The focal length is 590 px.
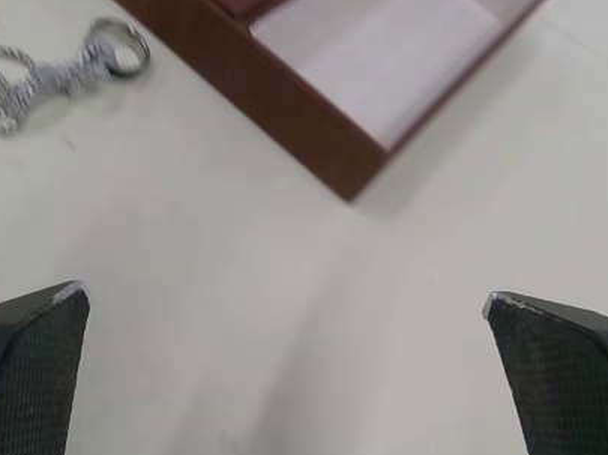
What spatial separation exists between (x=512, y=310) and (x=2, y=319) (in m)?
0.078

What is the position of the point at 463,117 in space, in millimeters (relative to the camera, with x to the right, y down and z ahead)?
(61, -42, 237)

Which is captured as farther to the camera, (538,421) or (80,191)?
(80,191)

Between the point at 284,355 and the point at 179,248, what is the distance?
0.138 feet

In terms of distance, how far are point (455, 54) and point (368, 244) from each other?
4.21 inches

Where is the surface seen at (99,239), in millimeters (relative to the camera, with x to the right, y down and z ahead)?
(-56, 3, 158)

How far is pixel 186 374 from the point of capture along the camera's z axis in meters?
0.148

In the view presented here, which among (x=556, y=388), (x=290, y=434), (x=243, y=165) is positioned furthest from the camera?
(x=243, y=165)

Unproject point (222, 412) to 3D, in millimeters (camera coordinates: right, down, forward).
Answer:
(-21, 47, 147)

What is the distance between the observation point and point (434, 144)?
224 millimetres

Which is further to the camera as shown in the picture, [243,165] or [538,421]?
[243,165]

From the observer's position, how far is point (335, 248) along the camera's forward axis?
186 mm

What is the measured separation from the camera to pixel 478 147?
231 millimetres

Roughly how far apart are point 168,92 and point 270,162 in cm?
4.1

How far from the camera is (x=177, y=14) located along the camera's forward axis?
19.6 cm

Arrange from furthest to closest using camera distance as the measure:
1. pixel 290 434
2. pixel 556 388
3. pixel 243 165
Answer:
1. pixel 243 165
2. pixel 290 434
3. pixel 556 388

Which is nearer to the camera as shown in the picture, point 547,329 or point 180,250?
point 547,329

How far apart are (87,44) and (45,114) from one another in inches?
1.16

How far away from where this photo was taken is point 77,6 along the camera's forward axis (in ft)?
0.642

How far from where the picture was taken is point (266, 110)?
19.6 centimetres

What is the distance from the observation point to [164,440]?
13.8 centimetres

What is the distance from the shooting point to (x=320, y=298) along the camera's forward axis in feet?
0.573

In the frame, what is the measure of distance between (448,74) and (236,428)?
6.58 inches
